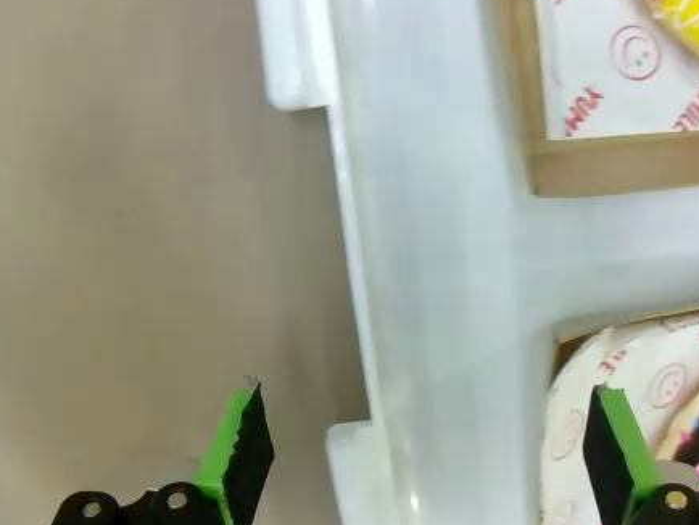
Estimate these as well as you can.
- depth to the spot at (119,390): 21.1 cm
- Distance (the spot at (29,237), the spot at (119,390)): 6.7 cm
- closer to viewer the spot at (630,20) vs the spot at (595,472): the spot at (595,472)
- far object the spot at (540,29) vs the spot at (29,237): the spot at (29,237)
